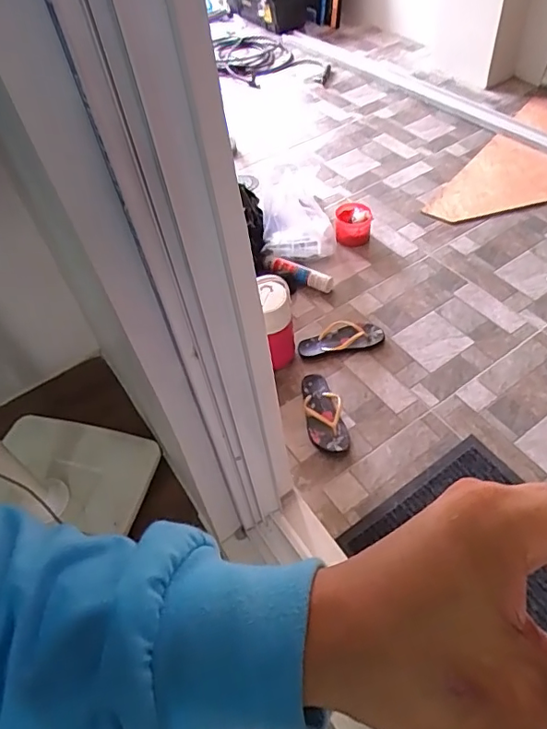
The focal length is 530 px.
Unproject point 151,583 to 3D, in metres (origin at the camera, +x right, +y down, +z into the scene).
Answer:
(-0.042, 0.076, 0.192)

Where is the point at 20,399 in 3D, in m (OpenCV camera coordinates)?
(-0.670, 0.090, 1.446)

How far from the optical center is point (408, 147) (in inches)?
90.36

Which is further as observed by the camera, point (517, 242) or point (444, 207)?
point (444, 207)

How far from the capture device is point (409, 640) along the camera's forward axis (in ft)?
0.555

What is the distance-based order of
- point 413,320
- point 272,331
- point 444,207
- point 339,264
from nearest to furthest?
1. point 272,331
2. point 413,320
3. point 339,264
4. point 444,207

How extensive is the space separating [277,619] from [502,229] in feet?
6.112

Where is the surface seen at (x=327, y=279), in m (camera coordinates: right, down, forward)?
(0.165, -0.263, 1.601)

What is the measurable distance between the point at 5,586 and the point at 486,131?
261.4cm

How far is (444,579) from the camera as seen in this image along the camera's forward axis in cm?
17.2

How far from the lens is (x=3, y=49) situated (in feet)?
1.141

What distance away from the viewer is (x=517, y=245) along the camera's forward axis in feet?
5.617

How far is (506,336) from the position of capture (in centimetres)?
142.5

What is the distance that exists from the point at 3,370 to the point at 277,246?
2.796 ft

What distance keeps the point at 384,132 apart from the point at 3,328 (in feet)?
6.285

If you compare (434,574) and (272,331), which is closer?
(434,574)

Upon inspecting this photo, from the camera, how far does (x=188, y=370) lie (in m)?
0.659

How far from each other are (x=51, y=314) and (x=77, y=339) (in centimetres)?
10.2

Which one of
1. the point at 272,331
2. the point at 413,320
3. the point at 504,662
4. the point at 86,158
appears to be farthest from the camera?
the point at 413,320

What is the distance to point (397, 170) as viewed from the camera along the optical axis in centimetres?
211.3

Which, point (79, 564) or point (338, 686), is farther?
point (79, 564)

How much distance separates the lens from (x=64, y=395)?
144.8 centimetres

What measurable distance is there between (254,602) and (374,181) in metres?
2.099
